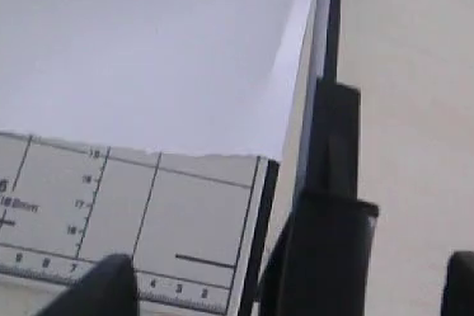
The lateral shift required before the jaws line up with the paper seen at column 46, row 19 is 10 cm to the left.
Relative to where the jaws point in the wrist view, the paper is 2 cm up.
